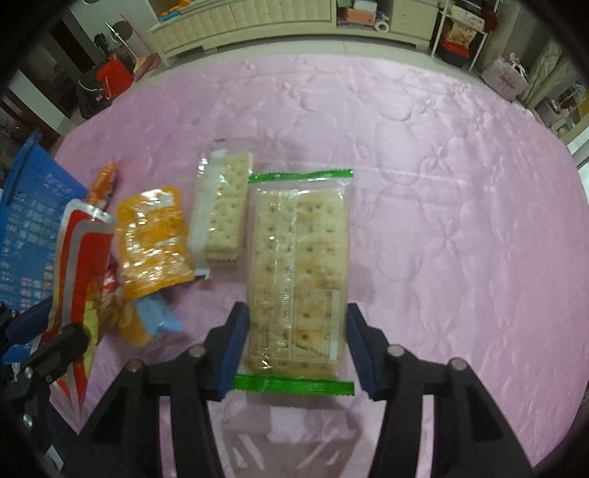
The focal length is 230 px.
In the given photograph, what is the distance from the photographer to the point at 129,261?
0.137 m

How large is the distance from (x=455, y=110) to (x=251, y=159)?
232 mm

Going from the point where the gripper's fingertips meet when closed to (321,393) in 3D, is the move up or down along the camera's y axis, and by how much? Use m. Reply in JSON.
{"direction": "down", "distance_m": 0.038}

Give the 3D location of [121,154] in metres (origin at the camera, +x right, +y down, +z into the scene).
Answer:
(-0.222, -0.121, 0.204)

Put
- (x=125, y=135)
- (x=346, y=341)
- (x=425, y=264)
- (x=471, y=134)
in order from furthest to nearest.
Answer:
(x=125, y=135)
(x=471, y=134)
(x=425, y=264)
(x=346, y=341)

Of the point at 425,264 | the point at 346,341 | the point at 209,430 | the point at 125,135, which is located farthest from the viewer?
the point at 125,135

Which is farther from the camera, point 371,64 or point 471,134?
point 371,64

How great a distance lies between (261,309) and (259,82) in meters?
0.238

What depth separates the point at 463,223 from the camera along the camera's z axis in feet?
0.472

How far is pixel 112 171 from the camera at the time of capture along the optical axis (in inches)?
6.84

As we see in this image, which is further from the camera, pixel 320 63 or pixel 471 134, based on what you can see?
pixel 320 63

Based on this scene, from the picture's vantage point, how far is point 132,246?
14.2cm

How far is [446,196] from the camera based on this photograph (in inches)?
5.92

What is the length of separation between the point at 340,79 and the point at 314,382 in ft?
0.894

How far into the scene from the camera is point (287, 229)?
12.4cm

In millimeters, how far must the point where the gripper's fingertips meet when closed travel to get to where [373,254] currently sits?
63

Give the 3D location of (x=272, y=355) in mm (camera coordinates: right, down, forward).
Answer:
(-12, 55, 108)

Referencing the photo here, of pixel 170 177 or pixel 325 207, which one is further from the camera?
pixel 170 177

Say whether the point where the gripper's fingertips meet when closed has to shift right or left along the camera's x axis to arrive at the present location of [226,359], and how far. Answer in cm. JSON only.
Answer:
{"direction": "left", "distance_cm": 2.7}

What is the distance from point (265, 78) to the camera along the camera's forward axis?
202 mm

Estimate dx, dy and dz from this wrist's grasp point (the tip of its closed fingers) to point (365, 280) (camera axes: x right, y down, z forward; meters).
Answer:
(0.045, -0.016, 0.014)

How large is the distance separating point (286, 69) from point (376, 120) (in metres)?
0.131

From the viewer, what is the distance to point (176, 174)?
0.181m

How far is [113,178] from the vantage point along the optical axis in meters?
0.179

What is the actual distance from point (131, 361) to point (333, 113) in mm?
227

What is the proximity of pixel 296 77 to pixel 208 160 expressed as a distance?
0.465 ft

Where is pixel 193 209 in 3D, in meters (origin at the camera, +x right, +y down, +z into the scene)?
(-0.075, -0.029, 0.152)
